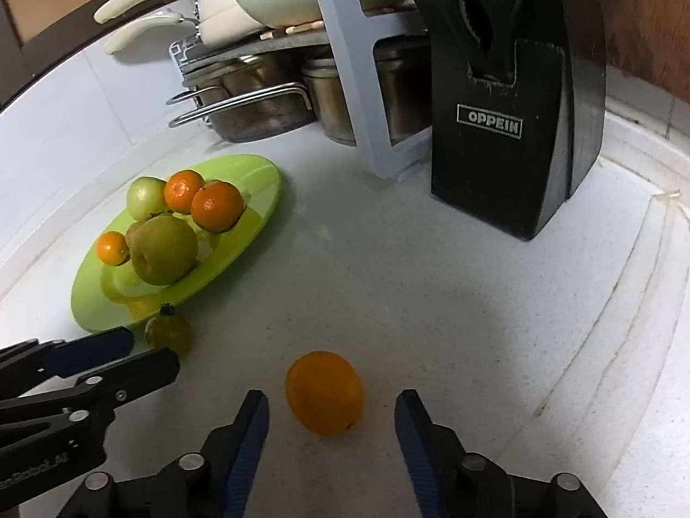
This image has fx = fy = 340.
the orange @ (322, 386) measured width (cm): 3
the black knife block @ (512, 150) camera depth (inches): 6
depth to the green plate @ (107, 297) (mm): 237
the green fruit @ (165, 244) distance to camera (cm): 20
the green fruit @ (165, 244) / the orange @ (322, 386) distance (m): 0.14
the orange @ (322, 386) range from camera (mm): 128
